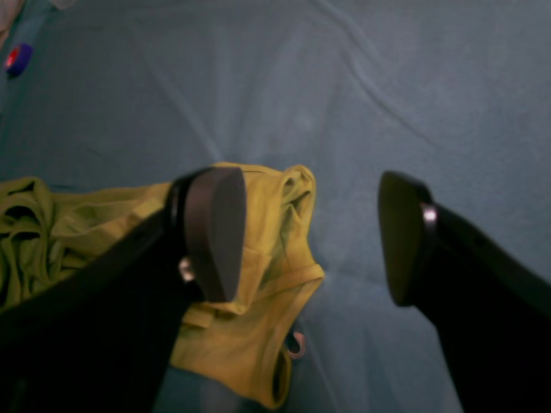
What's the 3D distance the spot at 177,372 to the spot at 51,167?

About 29.5 cm.

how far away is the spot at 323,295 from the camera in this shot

About 19.5 cm.

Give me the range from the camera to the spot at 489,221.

About 16.4 cm.

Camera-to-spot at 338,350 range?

About 18.3 cm.

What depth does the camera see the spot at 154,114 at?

About 32.8 cm.

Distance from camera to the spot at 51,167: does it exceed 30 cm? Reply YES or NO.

YES.

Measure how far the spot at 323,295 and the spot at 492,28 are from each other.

About 20.8 cm.

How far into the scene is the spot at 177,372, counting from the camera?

About 22.6 cm.

